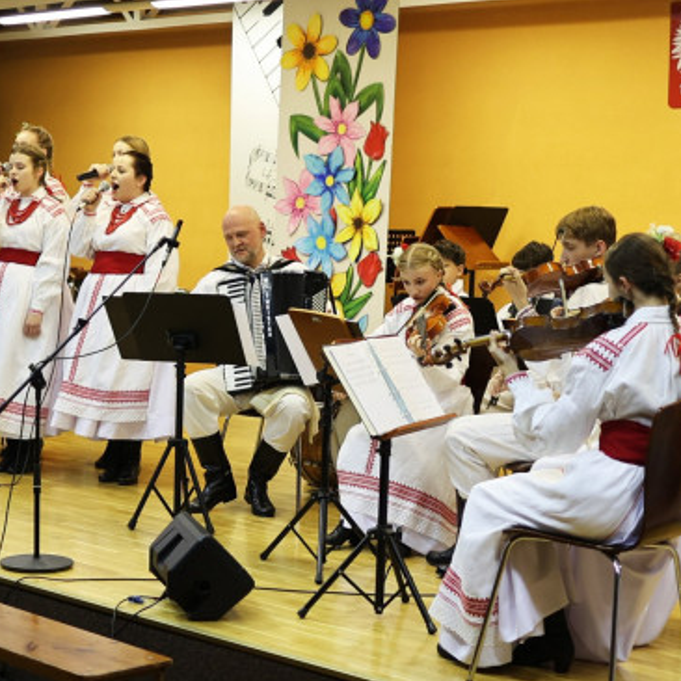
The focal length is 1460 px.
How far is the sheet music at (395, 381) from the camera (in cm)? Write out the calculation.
Edges: (323, 349), (452, 413)
Physical span ≈ 42.1 cm
Span in pixels = √((452 − 323)² + (413 − 349)²) = 144 px
Depth = focal length × physical span ÷ span in pixels = 1460 × 42.1 ÷ 144 = 426.8 cm
